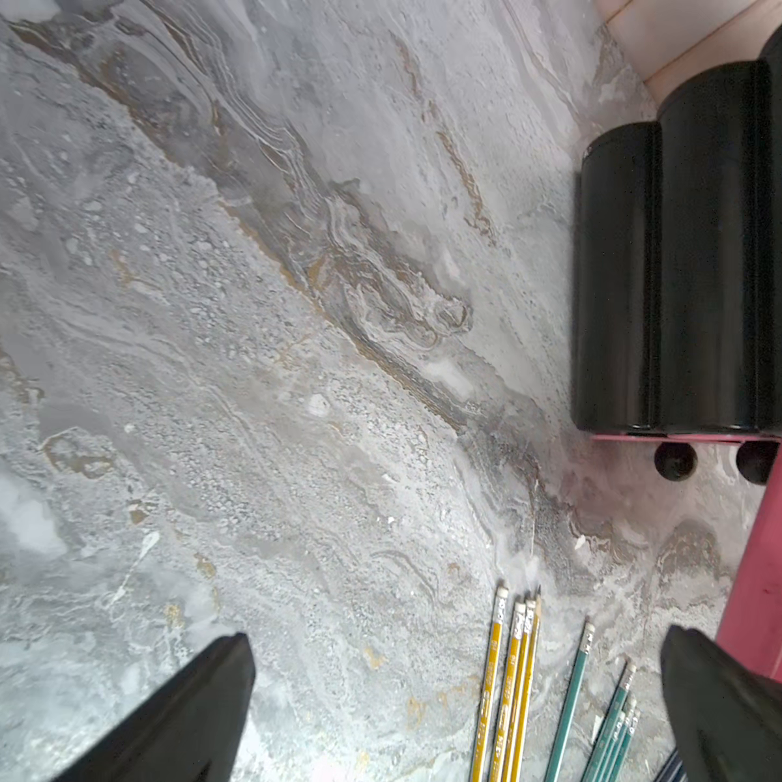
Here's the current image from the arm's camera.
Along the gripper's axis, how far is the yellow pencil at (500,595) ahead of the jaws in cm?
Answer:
13.0 cm.
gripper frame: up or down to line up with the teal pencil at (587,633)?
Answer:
Down.
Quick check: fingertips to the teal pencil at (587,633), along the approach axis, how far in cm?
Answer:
14.9 cm.
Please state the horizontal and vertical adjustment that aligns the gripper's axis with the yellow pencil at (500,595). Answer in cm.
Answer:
Right: 2.8 cm, down: 13.7 cm.
